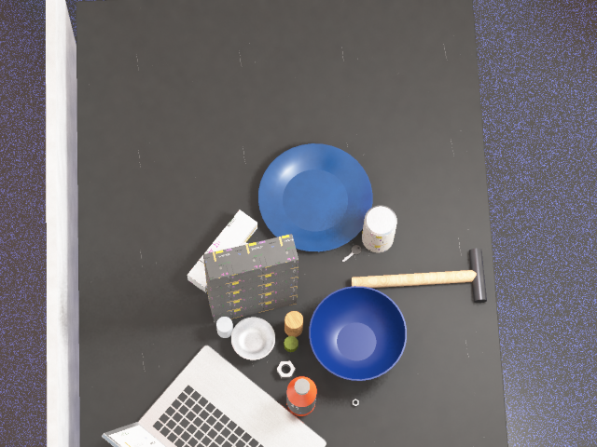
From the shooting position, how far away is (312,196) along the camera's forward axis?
397.8 centimetres

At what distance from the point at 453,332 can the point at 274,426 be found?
41.6 centimetres

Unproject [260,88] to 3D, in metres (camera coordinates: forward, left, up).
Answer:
(4.056, 0.081, 0.290)

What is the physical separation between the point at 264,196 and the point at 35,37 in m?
1.187

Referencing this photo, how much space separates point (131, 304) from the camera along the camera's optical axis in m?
3.903

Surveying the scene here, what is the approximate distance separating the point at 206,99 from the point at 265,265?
575mm

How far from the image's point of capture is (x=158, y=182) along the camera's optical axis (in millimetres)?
3986

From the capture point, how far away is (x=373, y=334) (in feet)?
12.749

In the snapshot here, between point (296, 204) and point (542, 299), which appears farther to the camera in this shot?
point (542, 299)

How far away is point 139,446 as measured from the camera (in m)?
3.690

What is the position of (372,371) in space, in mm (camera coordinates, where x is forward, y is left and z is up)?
(3839, -150, -299)

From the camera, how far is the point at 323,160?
399.5 centimetres

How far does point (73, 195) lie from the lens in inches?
163.17

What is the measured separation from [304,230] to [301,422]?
408mm

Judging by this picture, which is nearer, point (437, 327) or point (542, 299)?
point (437, 327)

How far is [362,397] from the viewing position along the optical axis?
3.849 m

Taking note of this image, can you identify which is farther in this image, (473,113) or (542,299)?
(542,299)
